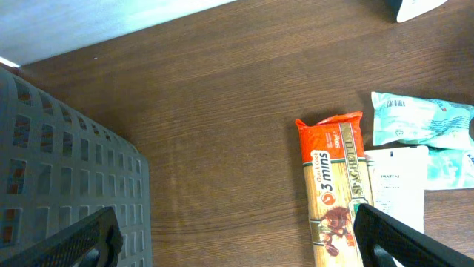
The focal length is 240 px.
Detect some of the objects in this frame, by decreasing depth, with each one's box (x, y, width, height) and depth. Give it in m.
blue and white object: [0, 0, 235, 65], 0.477 m
orange spaghetti packet: [296, 112, 77, 155], 0.322 m
teal plastic packet: [372, 92, 102, 58], 0.314 m
teal plastic packet: [426, 149, 48, 41], 0.301 m
gray plastic basket: [0, 68, 152, 199], 0.208 m

